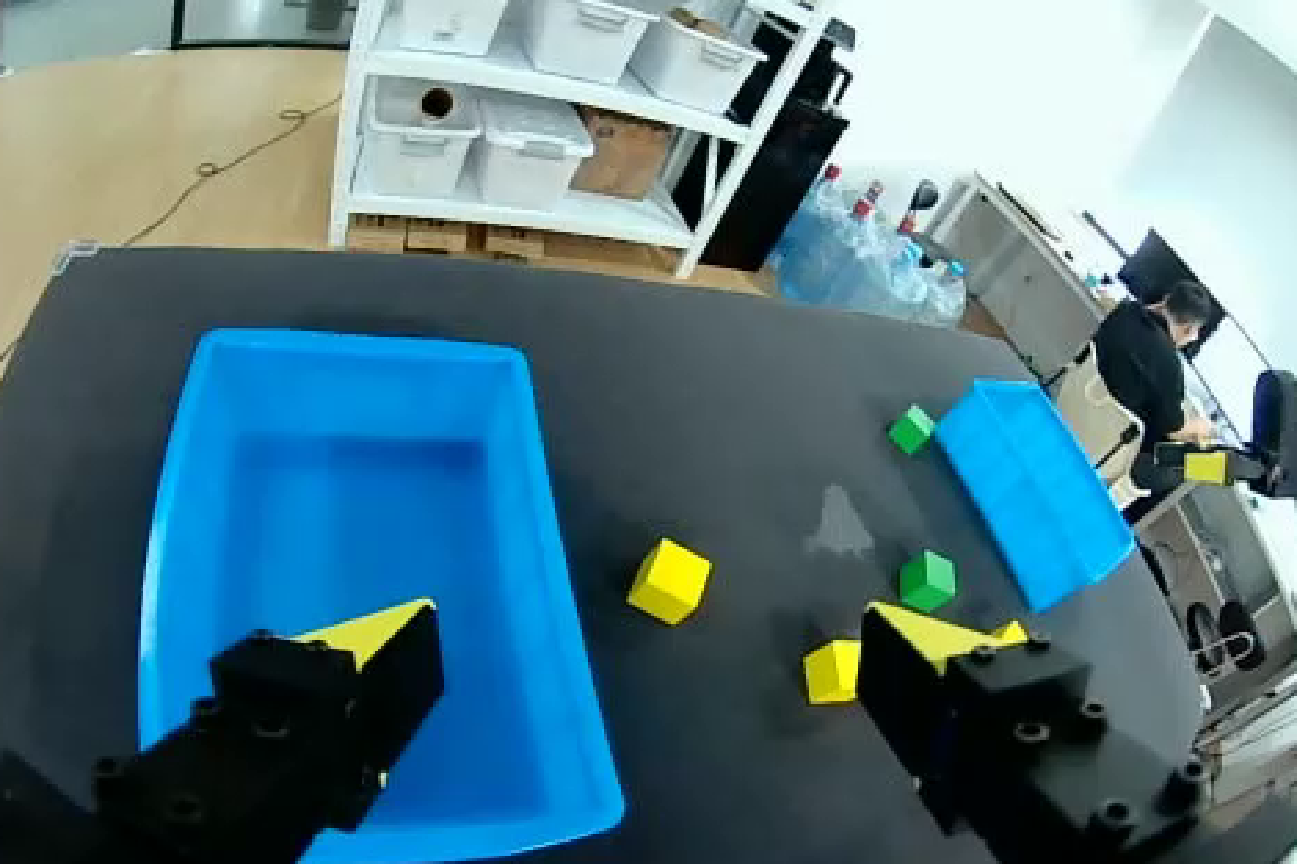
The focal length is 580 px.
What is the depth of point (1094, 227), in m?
2.88
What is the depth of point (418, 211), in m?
1.42
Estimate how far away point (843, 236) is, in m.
1.81
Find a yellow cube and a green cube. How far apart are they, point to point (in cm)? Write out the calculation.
Yellow cube: at (666, 592), depth ≈ 28.4 cm
Green cube: at (931, 581), depth ≈ 36.1 cm
Gap in the image plane ≈ 19.3 cm
Depth gap = 36.1 − 28.4 = 7.7 cm
Straight-line distance = √(gap in the image plane² + depth gap²) = √(19.3² + 7.7²) = 20.8 cm
